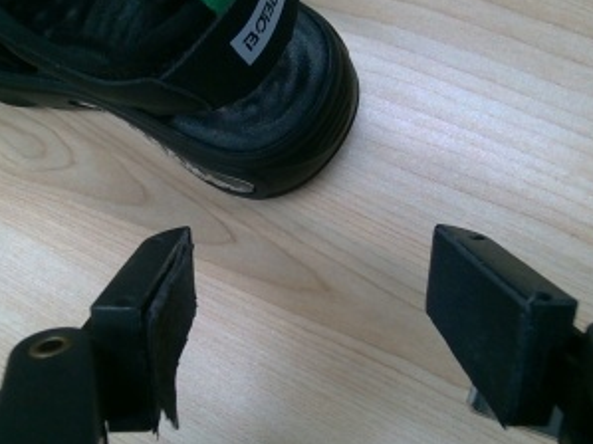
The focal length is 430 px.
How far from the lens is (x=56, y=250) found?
167 millimetres

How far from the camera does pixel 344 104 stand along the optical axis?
14.5 cm

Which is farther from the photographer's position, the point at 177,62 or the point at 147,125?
the point at 147,125

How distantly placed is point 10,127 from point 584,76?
0.229 metres

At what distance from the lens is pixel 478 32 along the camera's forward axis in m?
0.170

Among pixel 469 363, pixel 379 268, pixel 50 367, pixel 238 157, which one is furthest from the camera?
pixel 379 268

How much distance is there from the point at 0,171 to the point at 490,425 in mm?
212

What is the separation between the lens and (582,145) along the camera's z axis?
16.2 centimetres

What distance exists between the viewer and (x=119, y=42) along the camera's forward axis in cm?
15.2

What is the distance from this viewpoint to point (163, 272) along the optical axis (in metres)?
0.079

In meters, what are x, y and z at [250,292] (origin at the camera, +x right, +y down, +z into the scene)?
(-0.017, 0.026, 0.161)

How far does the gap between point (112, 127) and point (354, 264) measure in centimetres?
11.2

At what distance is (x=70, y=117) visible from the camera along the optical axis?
0.574ft

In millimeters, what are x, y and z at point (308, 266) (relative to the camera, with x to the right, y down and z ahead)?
(4, 17, 161)

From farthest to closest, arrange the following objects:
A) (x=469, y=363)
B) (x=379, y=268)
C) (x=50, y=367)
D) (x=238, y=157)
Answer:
1. (x=379, y=268)
2. (x=238, y=157)
3. (x=469, y=363)
4. (x=50, y=367)

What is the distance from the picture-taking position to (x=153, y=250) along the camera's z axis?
0.286ft

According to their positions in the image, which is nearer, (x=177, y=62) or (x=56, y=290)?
(x=177, y=62)

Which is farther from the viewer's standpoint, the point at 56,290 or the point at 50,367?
the point at 56,290

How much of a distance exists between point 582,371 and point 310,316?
0.329 ft

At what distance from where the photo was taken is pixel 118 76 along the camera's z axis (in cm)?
10.1

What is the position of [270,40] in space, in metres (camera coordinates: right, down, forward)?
(-0.006, -0.043, 0.101)

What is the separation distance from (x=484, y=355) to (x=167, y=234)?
0.069 m

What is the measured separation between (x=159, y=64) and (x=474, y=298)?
82 mm
